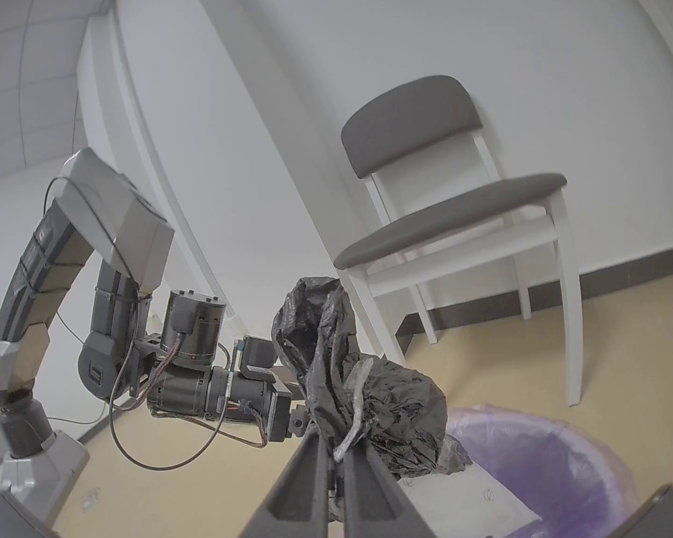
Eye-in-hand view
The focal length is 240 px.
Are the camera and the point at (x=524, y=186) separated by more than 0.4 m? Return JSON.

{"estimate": false}

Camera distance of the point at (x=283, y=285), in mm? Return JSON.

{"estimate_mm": 783}

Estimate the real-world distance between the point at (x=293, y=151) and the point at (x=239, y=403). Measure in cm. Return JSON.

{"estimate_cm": 66.2}

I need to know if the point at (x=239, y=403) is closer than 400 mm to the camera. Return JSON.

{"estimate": true}

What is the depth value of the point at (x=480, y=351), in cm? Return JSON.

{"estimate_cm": 62.4}

